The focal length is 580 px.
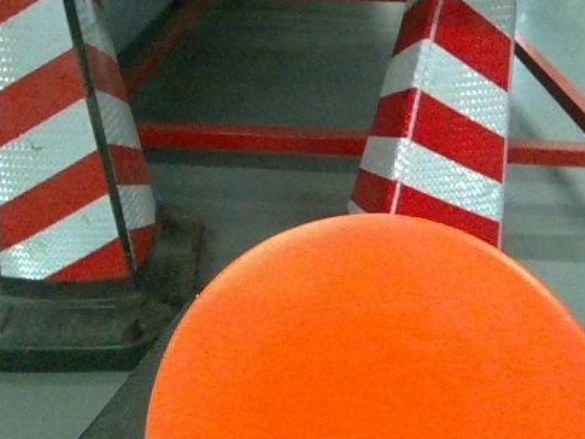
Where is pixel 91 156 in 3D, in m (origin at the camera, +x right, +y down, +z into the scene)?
(-0.258, -0.081, 0.728)

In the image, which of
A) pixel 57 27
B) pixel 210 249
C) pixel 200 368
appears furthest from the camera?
pixel 210 249

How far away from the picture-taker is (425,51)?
2.310 feet

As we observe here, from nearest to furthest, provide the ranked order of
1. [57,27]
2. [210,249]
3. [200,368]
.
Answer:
[200,368] < [57,27] < [210,249]

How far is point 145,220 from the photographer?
87.1cm

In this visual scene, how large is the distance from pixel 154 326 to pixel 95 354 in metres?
0.084

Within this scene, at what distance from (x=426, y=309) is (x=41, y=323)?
32.40 inches

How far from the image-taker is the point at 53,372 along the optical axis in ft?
2.638

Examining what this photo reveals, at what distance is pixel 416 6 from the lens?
2.378ft

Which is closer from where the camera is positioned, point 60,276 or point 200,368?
point 200,368

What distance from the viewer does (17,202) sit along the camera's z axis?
0.748 m

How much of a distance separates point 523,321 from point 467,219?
0.770m

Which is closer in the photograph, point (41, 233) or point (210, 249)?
point (41, 233)

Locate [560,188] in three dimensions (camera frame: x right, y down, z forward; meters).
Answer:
(0.597, -0.071, 1.274)

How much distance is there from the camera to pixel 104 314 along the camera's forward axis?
812mm

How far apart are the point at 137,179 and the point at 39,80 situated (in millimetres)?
205

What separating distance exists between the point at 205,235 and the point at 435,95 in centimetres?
53.8

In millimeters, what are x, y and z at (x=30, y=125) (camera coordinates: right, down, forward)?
(-325, -117, 701)

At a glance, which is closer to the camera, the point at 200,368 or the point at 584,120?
the point at 200,368

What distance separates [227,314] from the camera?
7.4cm

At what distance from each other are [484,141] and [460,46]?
0.136 meters

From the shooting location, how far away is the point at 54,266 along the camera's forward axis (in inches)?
31.27

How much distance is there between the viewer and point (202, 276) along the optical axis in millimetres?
986
